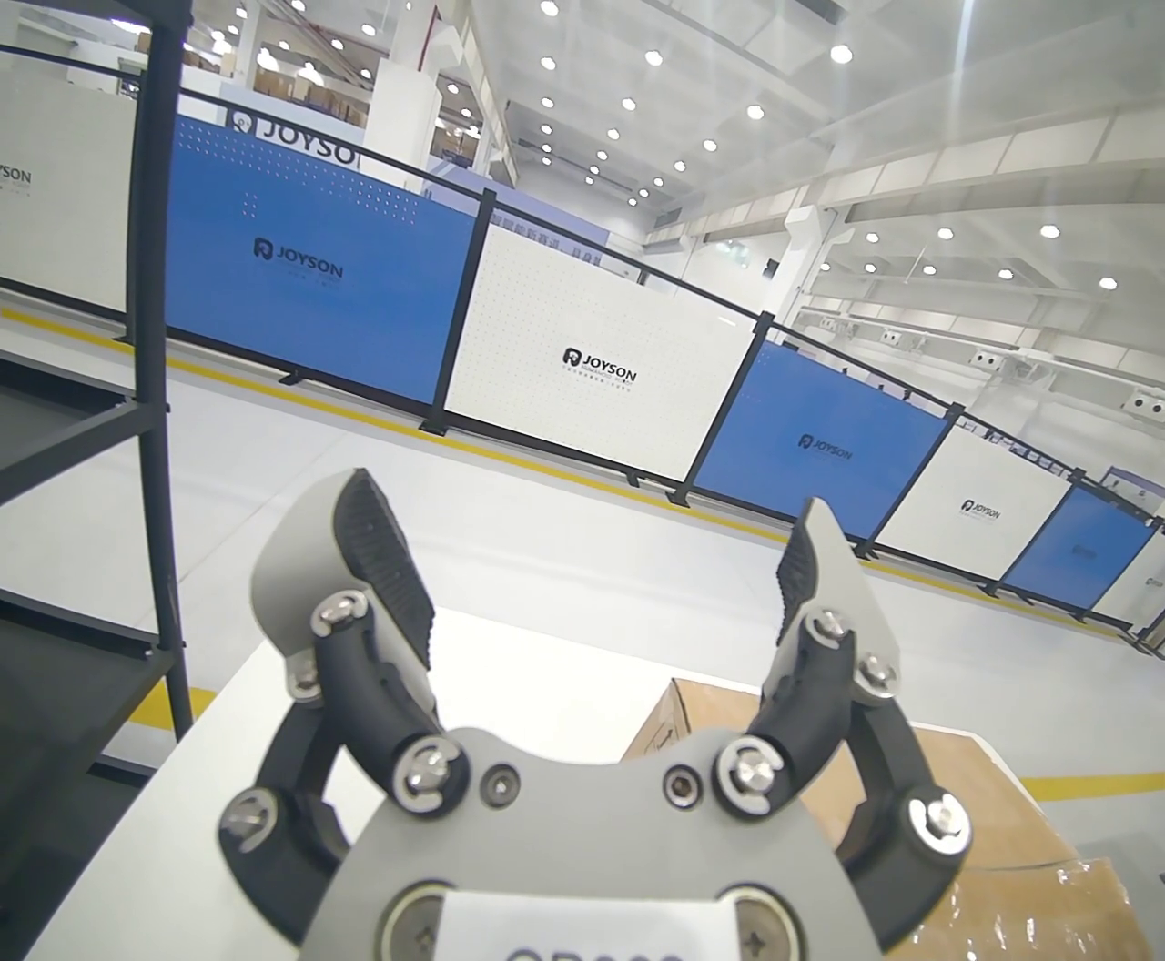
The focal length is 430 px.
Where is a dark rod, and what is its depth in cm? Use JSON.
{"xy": [434, 421], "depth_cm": 233.4}
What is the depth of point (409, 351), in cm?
214.3
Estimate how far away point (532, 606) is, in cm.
147.1
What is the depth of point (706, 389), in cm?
244.7
